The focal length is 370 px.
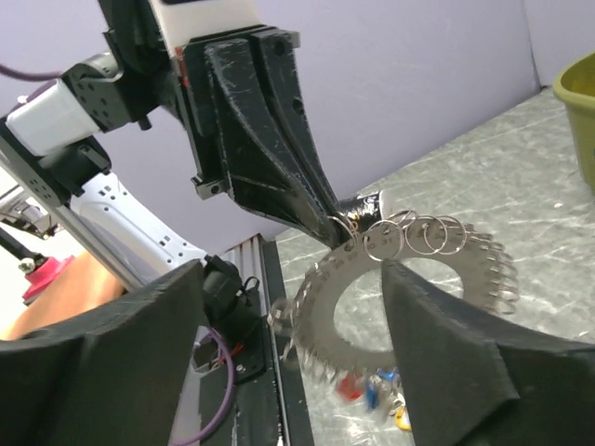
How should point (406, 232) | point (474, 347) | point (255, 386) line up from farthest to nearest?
point (255, 386) > point (406, 232) > point (474, 347)

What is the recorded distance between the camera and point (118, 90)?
11.30 inches

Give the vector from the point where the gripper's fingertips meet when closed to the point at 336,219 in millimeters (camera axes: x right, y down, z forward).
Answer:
(23, -19, 53)

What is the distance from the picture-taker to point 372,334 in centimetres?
49.7

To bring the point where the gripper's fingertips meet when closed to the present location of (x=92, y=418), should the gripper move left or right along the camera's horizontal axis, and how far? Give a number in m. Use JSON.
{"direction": "left", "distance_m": 0.037}

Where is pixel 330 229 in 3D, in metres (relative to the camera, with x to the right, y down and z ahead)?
(0.014, 0.004, 0.201)

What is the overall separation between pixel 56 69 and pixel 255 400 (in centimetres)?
64.1

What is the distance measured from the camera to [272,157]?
0.199 meters

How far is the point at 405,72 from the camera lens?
76.0 cm

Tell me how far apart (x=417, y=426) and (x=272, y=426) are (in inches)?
16.24

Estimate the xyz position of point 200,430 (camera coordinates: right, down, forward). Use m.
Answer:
(-0.143, 0.287, 0.497)

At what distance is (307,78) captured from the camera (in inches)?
28.71

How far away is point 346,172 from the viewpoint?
835 millimetres

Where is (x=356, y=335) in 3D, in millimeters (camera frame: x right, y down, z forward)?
(72, 159, 507)

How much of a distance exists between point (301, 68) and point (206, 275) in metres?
0.444

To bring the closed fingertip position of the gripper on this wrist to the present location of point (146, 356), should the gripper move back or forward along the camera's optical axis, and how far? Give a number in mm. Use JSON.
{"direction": "back", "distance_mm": 55}

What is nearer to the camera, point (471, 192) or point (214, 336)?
point (214, 336)

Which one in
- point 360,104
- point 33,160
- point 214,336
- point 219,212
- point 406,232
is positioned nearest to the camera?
point 406,232

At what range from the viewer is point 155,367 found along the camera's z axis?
0.100 meters

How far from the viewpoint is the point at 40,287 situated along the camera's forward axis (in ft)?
4.117

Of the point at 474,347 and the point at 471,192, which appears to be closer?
the point at 474,347

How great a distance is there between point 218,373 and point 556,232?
0.526m

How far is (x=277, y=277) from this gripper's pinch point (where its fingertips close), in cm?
57.0

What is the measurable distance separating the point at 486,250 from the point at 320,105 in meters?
0.623

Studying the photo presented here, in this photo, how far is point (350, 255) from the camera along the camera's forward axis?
0.200 meters

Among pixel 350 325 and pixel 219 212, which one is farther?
pixel 219 212

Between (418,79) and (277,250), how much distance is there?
1.548 ft
